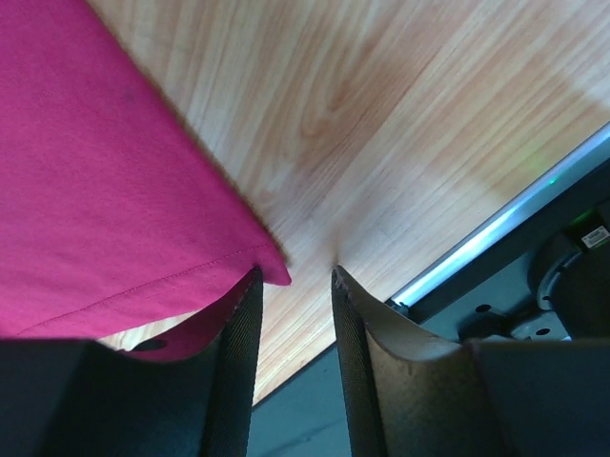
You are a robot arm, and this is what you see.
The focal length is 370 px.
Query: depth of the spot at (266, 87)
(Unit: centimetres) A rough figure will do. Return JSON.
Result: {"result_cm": 10}
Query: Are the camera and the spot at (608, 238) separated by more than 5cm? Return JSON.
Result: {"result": true}
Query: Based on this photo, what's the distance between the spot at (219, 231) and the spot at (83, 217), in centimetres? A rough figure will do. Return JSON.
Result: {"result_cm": 5}
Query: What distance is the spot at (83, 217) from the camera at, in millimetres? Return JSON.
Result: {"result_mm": 125}
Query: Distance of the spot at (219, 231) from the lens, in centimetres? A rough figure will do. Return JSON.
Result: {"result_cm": 13}
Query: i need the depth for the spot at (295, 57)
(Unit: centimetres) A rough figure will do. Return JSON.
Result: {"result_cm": 9}
